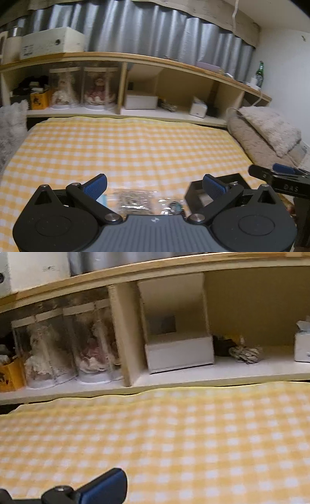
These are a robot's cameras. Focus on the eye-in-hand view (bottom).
<question>Camera distance of the spot at [229, 435], in meters? Number only.</question>
<answer>0.530</answer>
<question>how far the spot at [10, 481] from the spot at [115, 256]
Use meters. Number only.</question>
<answer>0.738</answer>
<question>Estimate the distance between the camera and the spot at [286, 368]. Use meters. Number only.</question>
<answer>0.690</answer>
<question>Estimate how far from the lens the spot at [115, 256] is. Use meters. Number only.</question>
<answer>0.947</answer>
<question>Estimate how far from the lens the spot at [10, 481] is. Use meters. Number only.</question>
<answer>0.520</answer>
<question>What is the depth value of the spot at [33, 281], in meters? Number only.</question>
<answer>0.787</answer>
<question>What's the depth of the spot at [193, 408] in this frame, in meters? Number only.</question>
<answer>0.640</answer>
